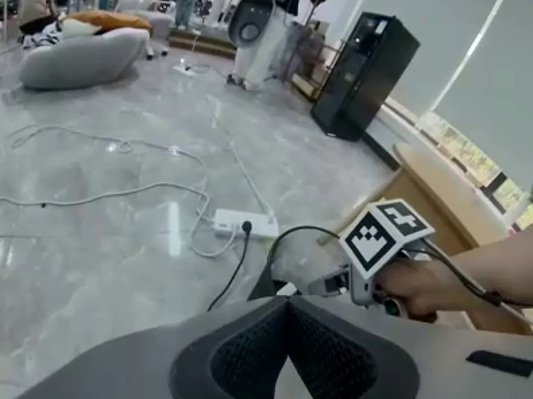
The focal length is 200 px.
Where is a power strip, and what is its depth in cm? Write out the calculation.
Location: (227, 220)
Endpoints: (213, 221), (276, 226)
Size in pixels = sqrt((276 - 213)^2 + (226 - 221)^2) = 63 px
Actual size ≈ 21.8 cm
Depth = focal length * actual size / size in pixels = 200 * 21.8 / 63 = 69.2 cm
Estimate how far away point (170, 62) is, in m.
1.663
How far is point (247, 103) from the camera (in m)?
1.532
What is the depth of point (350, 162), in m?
1.473
